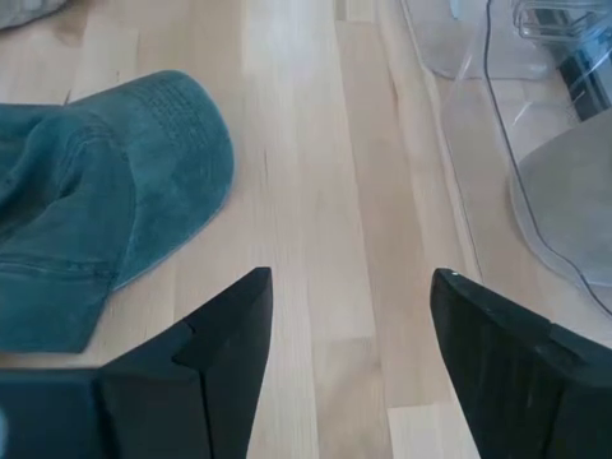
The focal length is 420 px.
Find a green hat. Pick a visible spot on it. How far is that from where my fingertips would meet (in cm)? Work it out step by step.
Where the fingertips would meet: pixel (349, 299), depth ≈ 10.9 cm
Green hat: pixel (60, 193), depth ≈ 27.4 cm
Ahead = object depth - fingertip depth = 27.4 - 10.9 = 16.5 cm
Right of the fingertips ≈ -17.6 cm
Down from the fingertips ≈ -4.2 cm
Distance = sqrt(ahead^2 + right^2 + down^2) = sqrt(16.5^2 + (-17.6)^2 + (-4.2)^2) = 24.5 cm
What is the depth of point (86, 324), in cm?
26.1
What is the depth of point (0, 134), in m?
0.28
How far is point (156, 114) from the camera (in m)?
0.30
